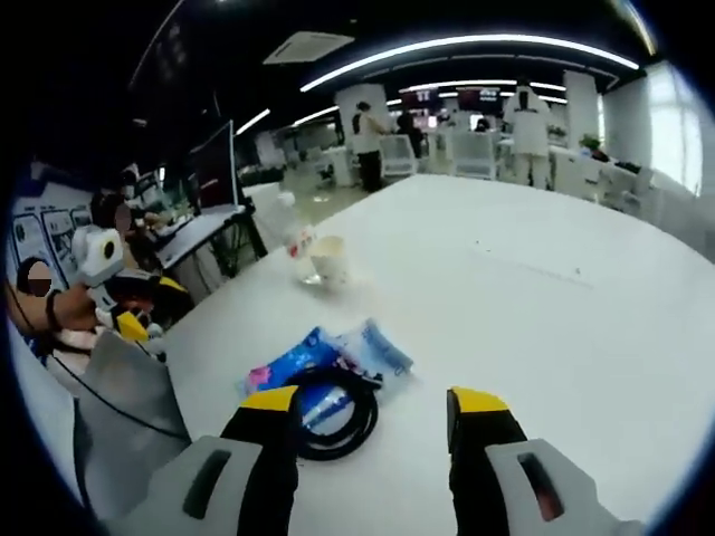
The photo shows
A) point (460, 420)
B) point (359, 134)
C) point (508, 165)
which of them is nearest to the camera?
point (460, 420)

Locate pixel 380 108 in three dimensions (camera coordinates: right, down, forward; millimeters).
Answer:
(251, -3299, 3688)

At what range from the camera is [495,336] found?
0.905 feet

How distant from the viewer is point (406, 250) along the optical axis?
49.2 cm

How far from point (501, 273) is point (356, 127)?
316.9 centimetres

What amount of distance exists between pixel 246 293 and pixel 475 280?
0.470 metres

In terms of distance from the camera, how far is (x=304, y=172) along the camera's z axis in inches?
170.49

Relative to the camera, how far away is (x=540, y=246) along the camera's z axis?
0.412 meters

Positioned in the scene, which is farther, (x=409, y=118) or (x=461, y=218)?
(x=409, y=118)

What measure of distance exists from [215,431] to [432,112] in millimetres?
3837

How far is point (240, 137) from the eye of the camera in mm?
3708

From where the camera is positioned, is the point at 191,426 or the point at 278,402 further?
the point at 191,426

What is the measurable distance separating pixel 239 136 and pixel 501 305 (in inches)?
208.71

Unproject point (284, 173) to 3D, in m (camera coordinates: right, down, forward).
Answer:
(-1.758, -2.256, 4.440)

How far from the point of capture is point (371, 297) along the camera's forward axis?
15.43 inches

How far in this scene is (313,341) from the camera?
1.002 ft

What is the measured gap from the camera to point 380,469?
177 mm

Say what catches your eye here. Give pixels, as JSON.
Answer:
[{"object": "cable", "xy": [335, 411]}]
